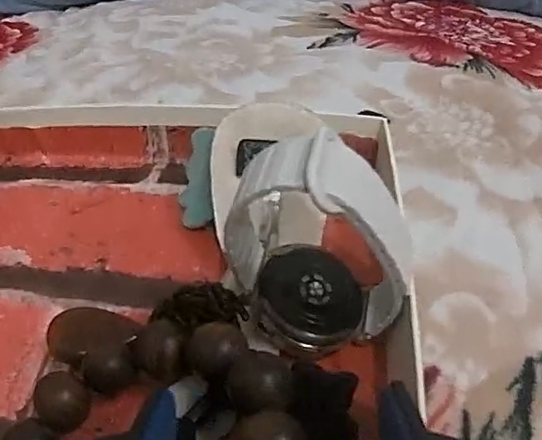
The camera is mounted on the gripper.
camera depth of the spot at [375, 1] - 559 millimeters
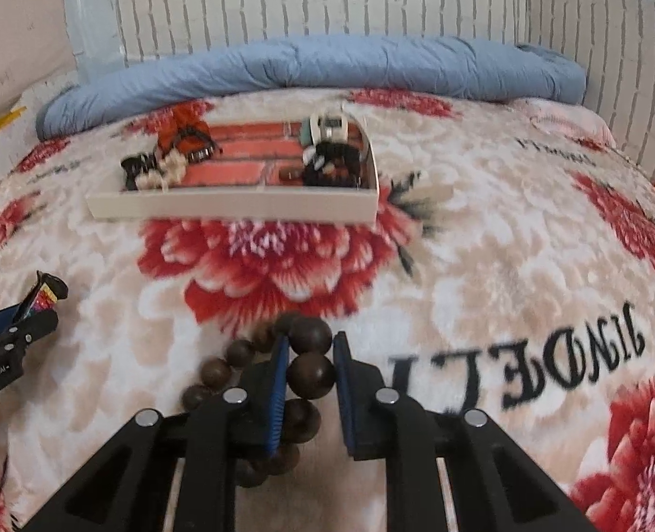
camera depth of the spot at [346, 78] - 673 millimeters
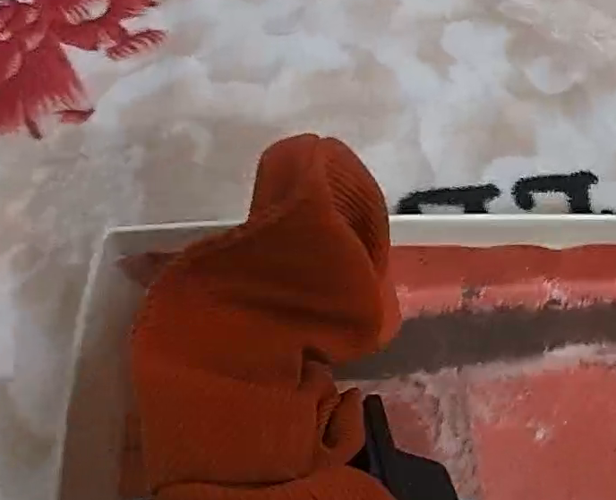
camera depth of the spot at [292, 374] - 80 millimeters
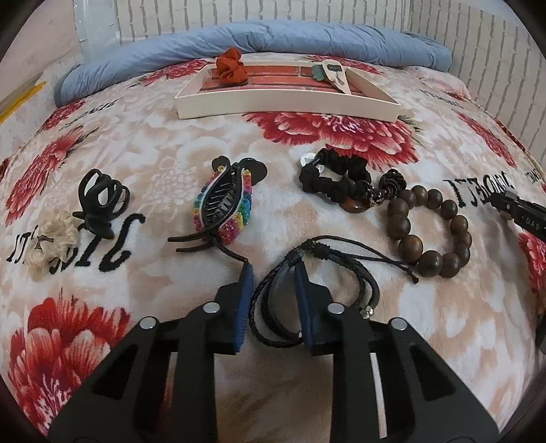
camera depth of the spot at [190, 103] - 234 millimeters
